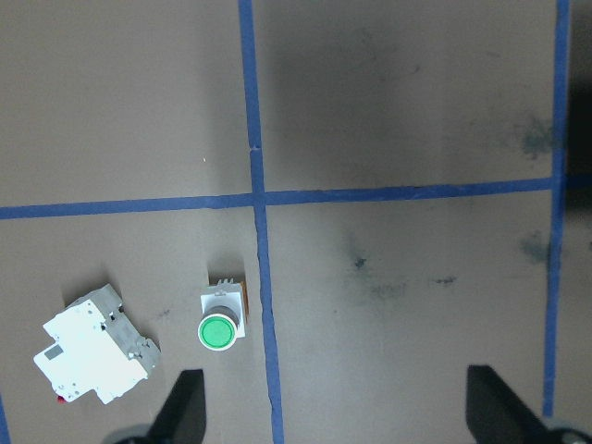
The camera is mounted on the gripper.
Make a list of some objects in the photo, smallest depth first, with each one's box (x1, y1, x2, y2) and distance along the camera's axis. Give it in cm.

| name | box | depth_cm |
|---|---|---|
| green push button | [199, 315, 236, 350] | 29.0 |
| white circuit breaker | [33, 285, 161, 404] | 31.8 |

